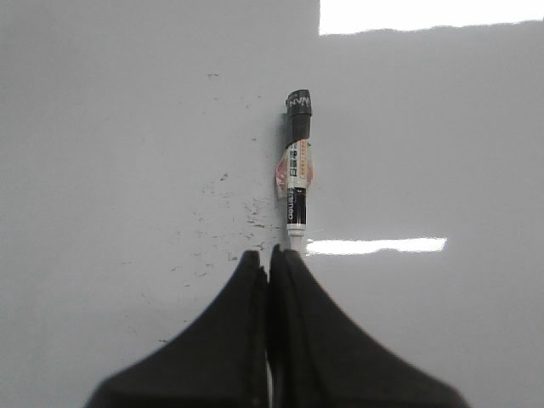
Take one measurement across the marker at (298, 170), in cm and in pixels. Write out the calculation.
Actual size: about 2.0 cm
Endpoints: (286, 170), (311, 170)
Size in pixels = 311 - 286 = 25 px
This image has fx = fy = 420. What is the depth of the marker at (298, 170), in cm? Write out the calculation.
Depth = focal length * actual size / size in pixels = 420 * 2.0 / 25 = 33.6 cm
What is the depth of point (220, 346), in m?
0.066
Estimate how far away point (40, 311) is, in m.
0.332
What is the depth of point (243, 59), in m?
0.367
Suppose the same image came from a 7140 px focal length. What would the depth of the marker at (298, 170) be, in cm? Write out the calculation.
Depth = focal length * actual size / size in pixels = 7140 * 2.0 / 25 = 571.2 cm
